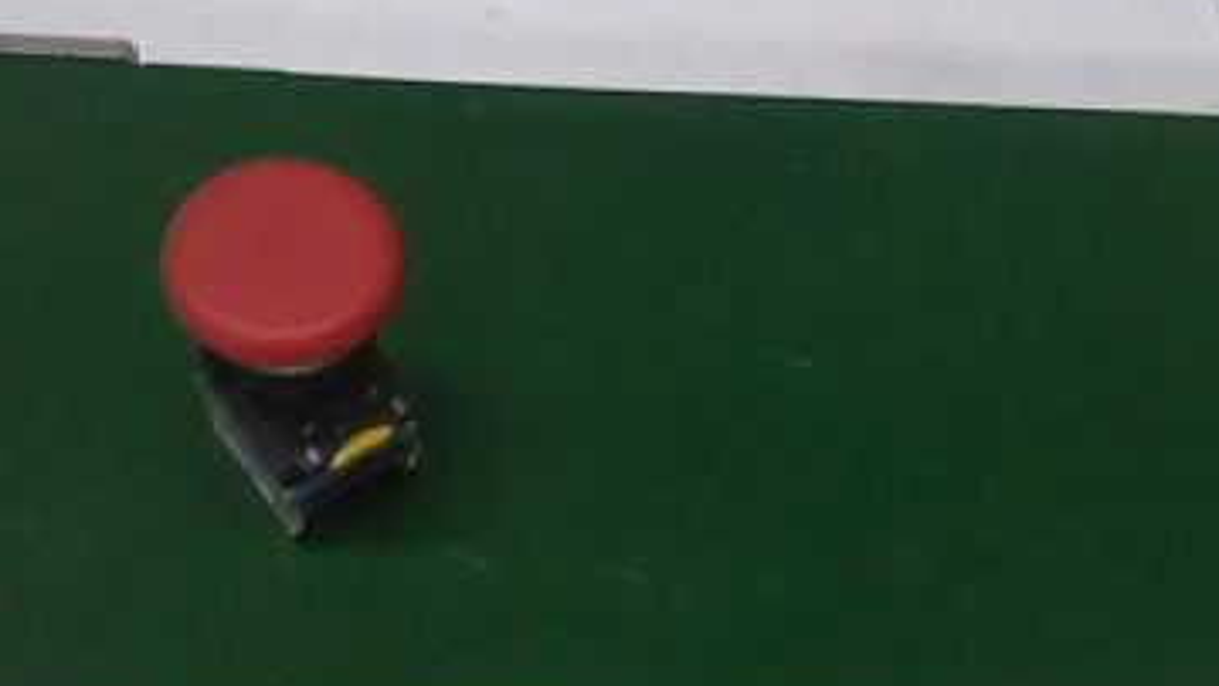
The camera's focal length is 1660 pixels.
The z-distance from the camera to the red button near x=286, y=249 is 274 mm.
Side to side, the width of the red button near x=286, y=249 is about 38 mm.
